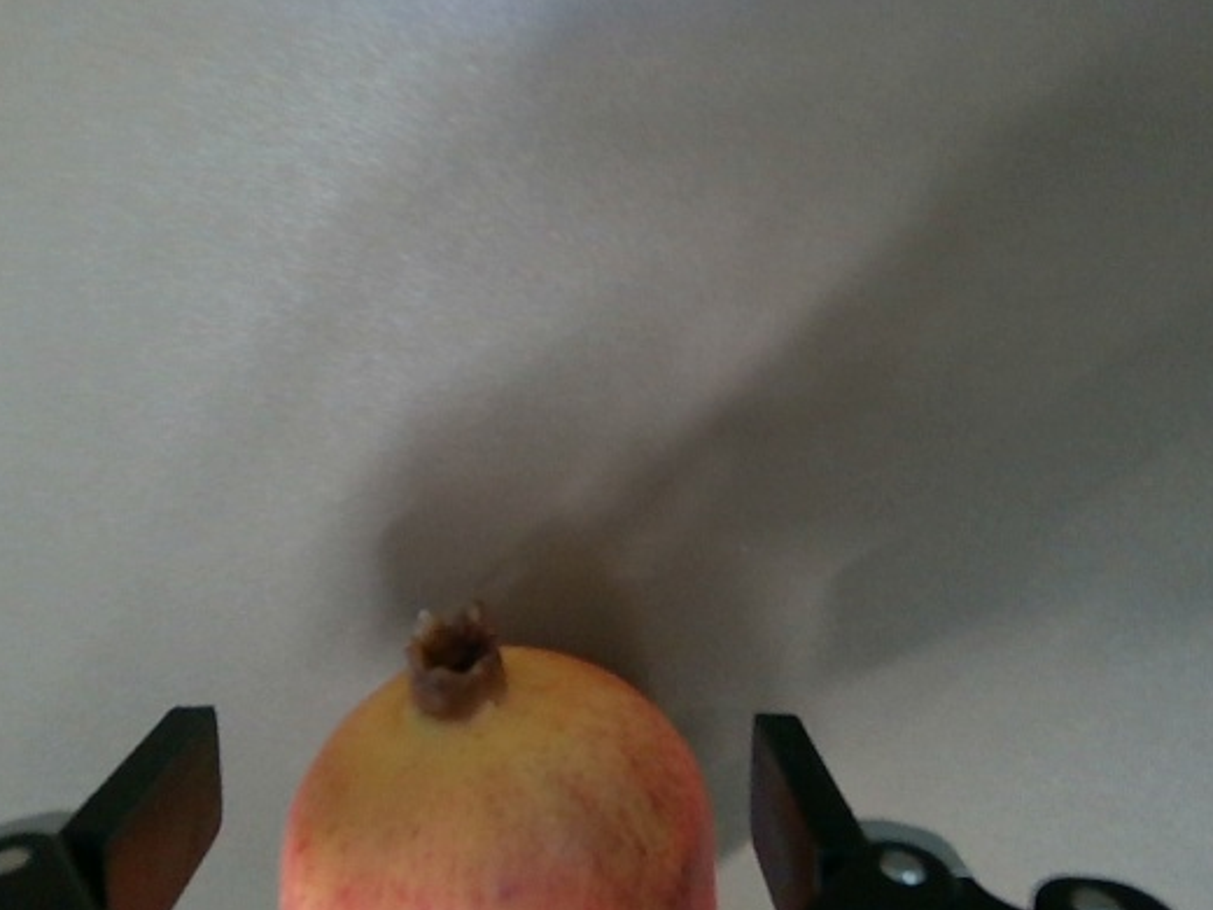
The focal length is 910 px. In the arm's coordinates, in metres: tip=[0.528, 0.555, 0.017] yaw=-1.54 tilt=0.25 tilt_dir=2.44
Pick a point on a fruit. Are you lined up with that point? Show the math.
Fruit: at (507, 808)
Going straight down, the gripper lands at: (492, 733)
Gap right in the picture ≈ 0.009 m
Gap up in the picture ≈ 0.012 m (as if seen from straight overhead; perspective puts the point's pixel below the landing spot)
Picture right, in the arm's axes = (cos(yaw), sin(yaw)) = (cos(-1.54), sin(-1.54)) = (0.031, -1.000)
Picture up, in the arm's axes = (-sin(yaw), cos(yaw)) = (1.000, 0.031)
Move = gap right × picture right + gap up × picture up = 0.009 × (0.031, -1.000) + 0.012 × (1.000, 0.031) = (0.012, -0.009) m
Target = tip + move = (0.528, 0.555) + (0.012, -0.009) = (0.540, 0.546) m
Length of the move = √(0.012² + (-0.009)²) = 0.015 m
Lined up (within 0.02 m)? 0.015 < 0.02, so yes
